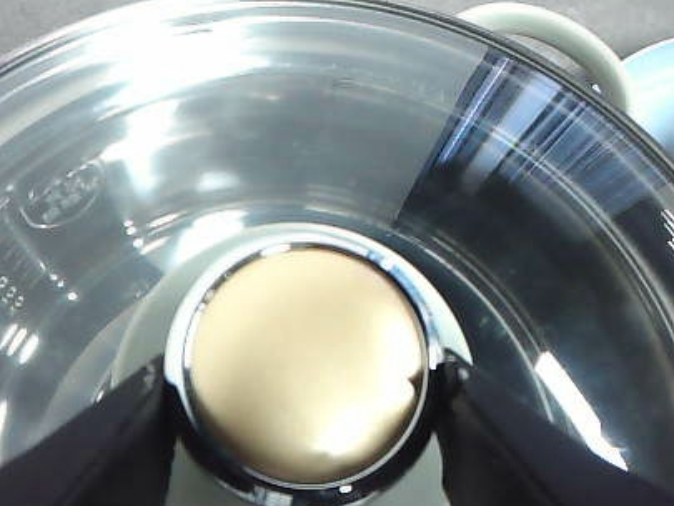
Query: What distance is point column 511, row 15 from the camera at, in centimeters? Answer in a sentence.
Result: The estimated depth of point column 511, row 15 from the camera is 24.8 cm.
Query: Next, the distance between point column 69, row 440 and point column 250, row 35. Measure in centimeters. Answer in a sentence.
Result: The segment joining point column 69, row 440 and point column 250, row 35 has a length of 14.3 cm.
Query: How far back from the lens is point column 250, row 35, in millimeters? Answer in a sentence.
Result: The distance from the camera to point column 250, row 35 is 212 mm.
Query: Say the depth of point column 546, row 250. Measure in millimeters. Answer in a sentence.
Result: The range from the camera to point column 546, row 250 is 226 mm.
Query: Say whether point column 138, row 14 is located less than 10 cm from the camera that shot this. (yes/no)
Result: no
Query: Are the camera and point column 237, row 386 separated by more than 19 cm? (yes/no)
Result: no
